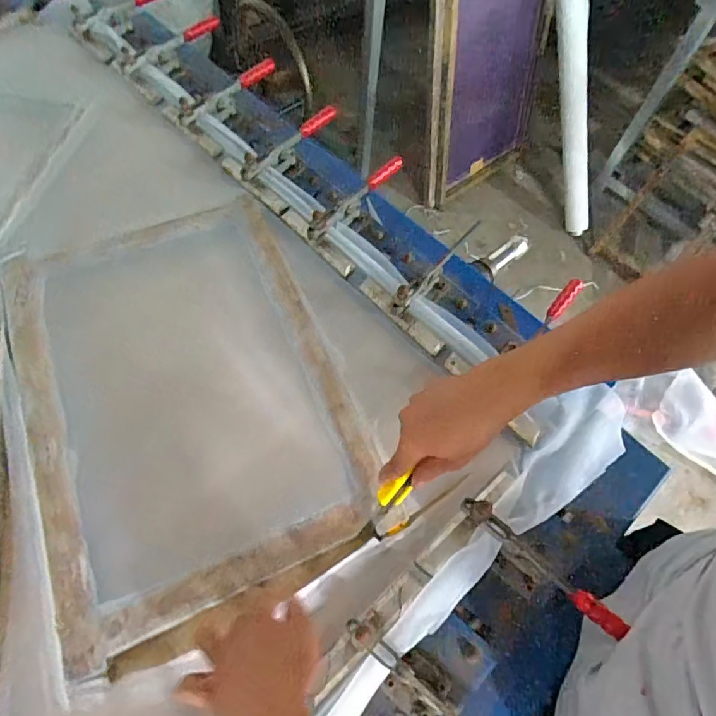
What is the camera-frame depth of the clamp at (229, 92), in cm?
84.3
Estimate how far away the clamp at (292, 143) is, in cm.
79.3
